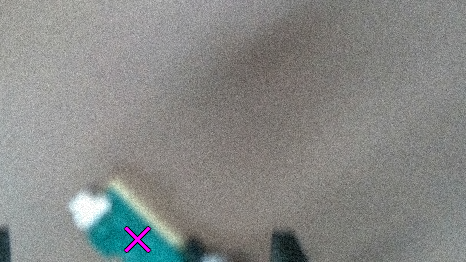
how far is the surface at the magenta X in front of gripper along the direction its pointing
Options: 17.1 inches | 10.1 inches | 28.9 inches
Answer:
10.1 inches
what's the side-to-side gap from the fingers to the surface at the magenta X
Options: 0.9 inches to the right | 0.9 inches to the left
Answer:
0.9 inches to the left
